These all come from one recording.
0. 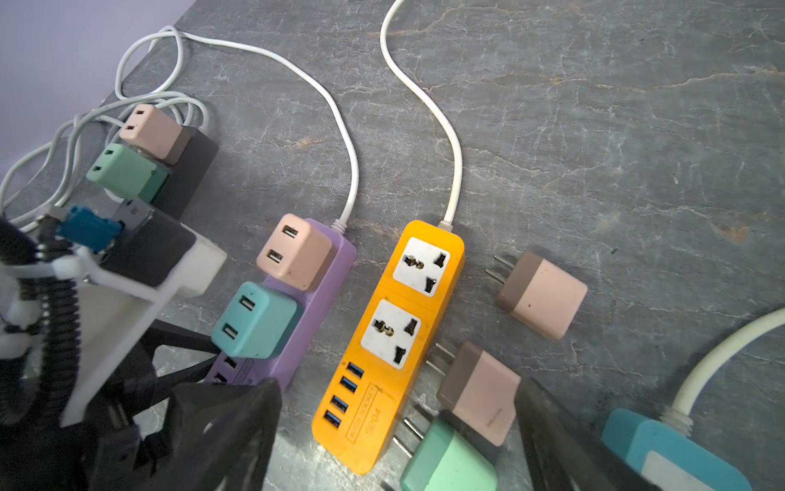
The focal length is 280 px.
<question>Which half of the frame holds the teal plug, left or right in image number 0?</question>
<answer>Left.</answer>
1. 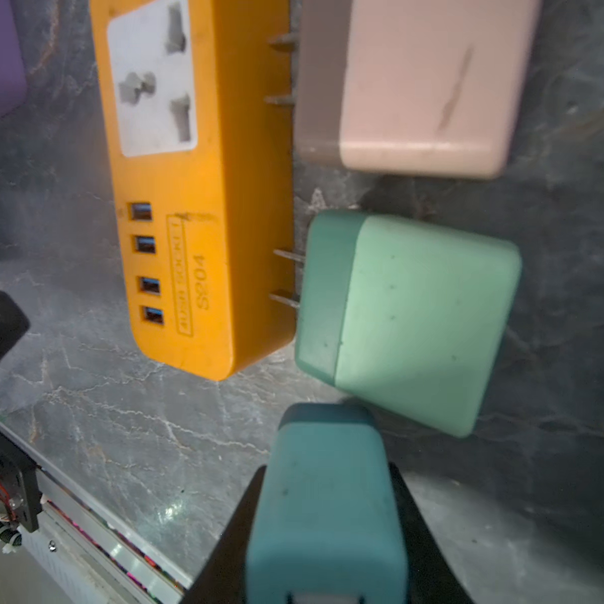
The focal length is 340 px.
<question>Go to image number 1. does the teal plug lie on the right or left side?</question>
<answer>Right.</answer>
